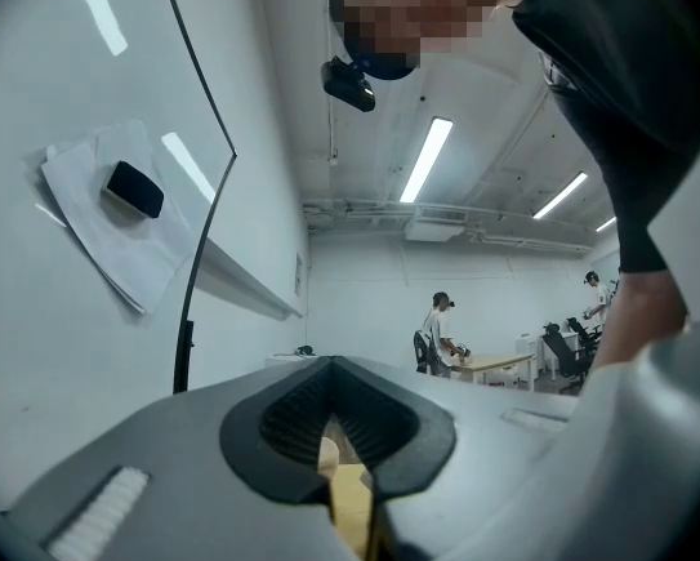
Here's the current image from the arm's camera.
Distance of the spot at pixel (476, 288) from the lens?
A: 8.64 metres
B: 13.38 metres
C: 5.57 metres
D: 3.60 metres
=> D
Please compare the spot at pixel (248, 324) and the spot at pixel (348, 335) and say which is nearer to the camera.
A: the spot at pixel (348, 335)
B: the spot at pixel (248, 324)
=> B
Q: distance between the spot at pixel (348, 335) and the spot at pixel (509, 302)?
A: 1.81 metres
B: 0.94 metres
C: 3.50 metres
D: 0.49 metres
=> C
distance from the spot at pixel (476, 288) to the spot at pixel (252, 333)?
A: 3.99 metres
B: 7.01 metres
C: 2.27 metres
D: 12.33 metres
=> A
